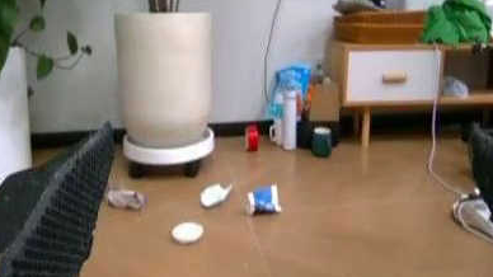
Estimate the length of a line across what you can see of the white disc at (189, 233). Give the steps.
Physical size ≈ 9.9 cm
Endpoints: (170, 233), (203, 233)
Apparent size = 203 − 170 = 33 px
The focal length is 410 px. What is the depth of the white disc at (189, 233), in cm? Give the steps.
Distance from the camera = focal length × physical size ÷ apparent size = 410 × 9.9 ÷ 33 = 123.0 cm
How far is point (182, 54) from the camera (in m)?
1.555
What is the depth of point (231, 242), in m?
1.216
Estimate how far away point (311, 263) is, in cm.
111.7
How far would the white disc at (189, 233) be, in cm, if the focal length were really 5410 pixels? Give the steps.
Distance from the camera = focal length × physical size ÷ apparent size = 5410 × 9.9 ÷ 33 = 1623.0 cm
